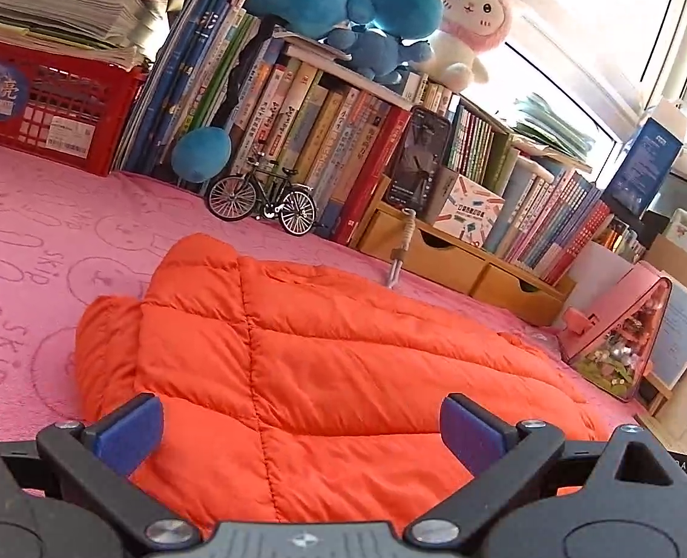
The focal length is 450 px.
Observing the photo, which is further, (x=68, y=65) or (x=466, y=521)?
(x=68, y=65)

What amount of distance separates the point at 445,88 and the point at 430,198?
186 mm

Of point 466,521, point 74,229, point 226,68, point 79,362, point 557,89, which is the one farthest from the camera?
point 557,89

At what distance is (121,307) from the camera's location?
213 mm

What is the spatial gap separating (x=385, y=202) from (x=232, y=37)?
33.0 cm

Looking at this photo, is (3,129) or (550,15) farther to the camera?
(550,15)

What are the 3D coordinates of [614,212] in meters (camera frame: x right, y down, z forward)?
(0.586, -0.144, 0.840)

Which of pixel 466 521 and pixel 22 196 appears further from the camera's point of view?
pixel 22 196

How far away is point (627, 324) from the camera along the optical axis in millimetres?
713

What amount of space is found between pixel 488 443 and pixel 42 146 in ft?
1.861

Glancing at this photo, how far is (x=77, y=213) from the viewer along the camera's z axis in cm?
37.5

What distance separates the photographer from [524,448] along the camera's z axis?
8.5 cm

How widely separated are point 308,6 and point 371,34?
0.111 meters

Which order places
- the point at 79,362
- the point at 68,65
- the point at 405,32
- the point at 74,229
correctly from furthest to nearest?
the point at 405,32, the point at 68,65, the point at 74,229, the point at 79,362

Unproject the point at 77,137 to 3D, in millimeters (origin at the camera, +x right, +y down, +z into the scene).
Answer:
(-319, -176, 461)

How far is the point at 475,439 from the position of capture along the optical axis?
12.0cm

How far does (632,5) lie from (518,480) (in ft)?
4.117

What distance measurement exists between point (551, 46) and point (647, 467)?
3.260 feet

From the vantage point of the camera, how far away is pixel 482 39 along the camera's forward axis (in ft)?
2.196

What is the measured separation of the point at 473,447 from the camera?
121 millimetres

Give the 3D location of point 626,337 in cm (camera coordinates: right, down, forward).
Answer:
(53.1, 10.4, 71.8)

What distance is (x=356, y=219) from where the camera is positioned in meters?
0.668

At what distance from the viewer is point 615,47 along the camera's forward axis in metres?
0.849
